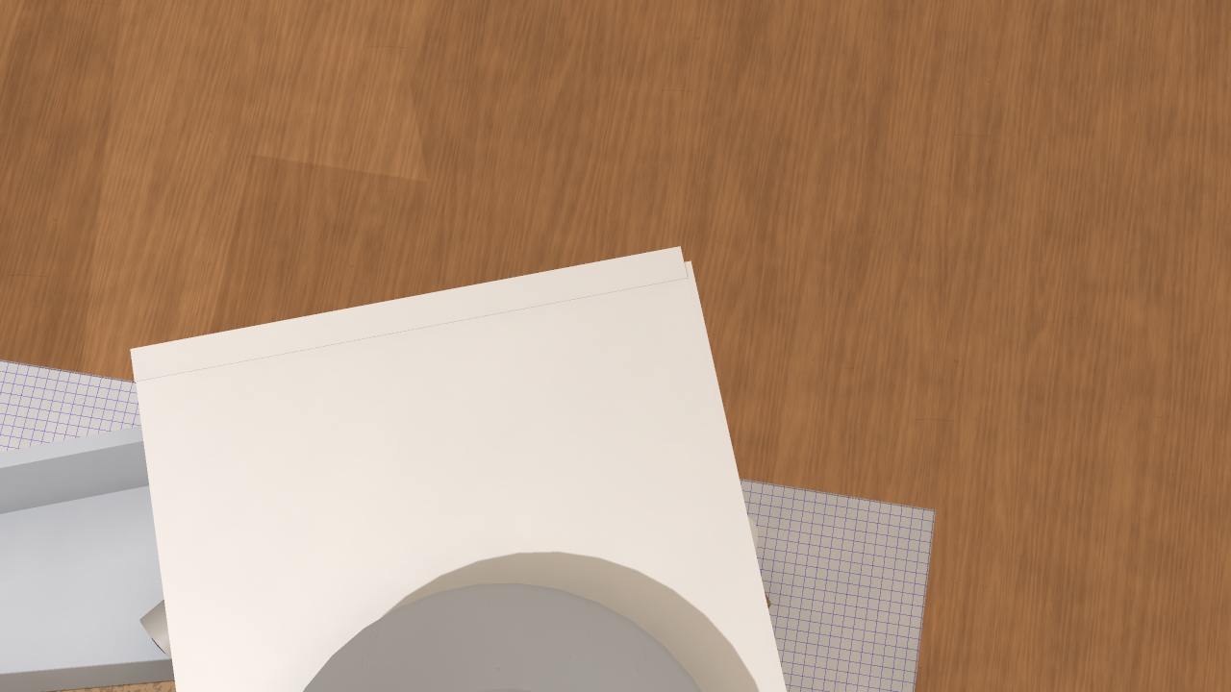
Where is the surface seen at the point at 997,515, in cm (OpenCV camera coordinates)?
(43.2, 19.2, 212.4)

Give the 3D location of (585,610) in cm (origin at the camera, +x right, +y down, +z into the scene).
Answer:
(-1.4, 11.9, 84.2)

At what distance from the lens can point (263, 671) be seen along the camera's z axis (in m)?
0.857

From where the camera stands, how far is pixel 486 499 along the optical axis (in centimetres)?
88.0

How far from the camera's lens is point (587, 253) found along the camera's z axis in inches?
87.11

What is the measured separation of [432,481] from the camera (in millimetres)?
882

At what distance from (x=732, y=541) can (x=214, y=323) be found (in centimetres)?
141.7

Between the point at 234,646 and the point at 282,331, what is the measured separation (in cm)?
15.1

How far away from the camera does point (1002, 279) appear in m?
2.205

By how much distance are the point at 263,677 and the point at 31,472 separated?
0.592ft

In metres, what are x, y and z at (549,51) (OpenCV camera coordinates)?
(-0.080, -0.359, 2.287)

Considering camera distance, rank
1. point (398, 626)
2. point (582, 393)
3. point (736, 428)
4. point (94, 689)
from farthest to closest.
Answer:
point (736, 428) → point (94, 689) → point (582, 393) → point (398, 626)

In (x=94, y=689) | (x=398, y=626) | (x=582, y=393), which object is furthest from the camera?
(x=94, y=689)

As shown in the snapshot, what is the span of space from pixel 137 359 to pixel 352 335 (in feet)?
0.338

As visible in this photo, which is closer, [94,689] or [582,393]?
[582,393]

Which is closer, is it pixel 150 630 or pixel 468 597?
pixel 468 597

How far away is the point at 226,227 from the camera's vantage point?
7.287ft

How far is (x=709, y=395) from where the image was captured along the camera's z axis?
894mm

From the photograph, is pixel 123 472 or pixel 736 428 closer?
pixel 123 472

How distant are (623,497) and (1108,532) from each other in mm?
1363

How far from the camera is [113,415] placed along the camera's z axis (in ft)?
4.733

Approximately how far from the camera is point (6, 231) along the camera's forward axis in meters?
2.219

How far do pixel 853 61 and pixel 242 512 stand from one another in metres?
1.540
